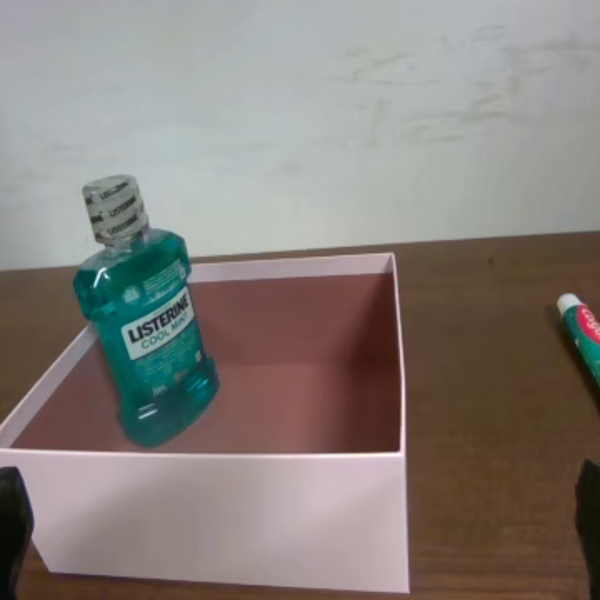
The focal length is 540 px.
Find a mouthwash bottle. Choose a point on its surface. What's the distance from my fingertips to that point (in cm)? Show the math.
Where the fingertips would meet: pixel (287, 496), depth: about 9.5 cm
Mouthwash bottle: pixel (132, 290), depth: about 31.8 cm
Ahead = object depth - fingertip depth = 31.8 - 9.5 = 22.3 cm
Right of the fingertips: about -9.2 cm
Down from the fingertips: about -3.9 cm
Total distance = sqrt(ahead^2 + right^2 + down^2) = sqrt(22.3^2 + (-9.2)^2 + (-3.9)^2) = 24.4 cm
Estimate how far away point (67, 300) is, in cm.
60.0
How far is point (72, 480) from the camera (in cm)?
24.4
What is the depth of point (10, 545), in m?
0.09
